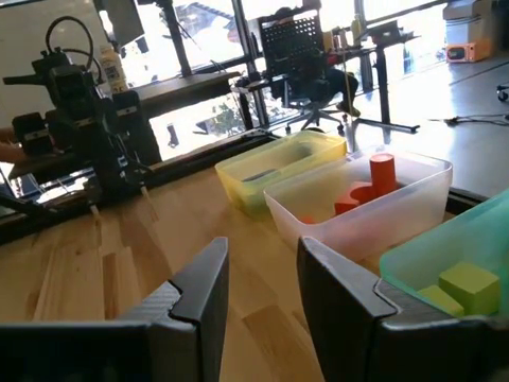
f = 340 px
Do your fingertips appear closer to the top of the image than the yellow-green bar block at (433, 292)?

Yes.

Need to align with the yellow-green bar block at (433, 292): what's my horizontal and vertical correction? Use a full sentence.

To face the yellow-green bar block at (433, 292) head-on, the hand should translate 145 mm right and 112 mm down.

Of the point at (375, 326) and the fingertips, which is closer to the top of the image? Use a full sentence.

The fingertips are closer to the top edge than the point at (375, 326).

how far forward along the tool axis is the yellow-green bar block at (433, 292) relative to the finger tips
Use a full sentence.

Looking down the gripper's axis, the fingertips are behind the yellow-green bar block at (433, 292) by 126 mm.

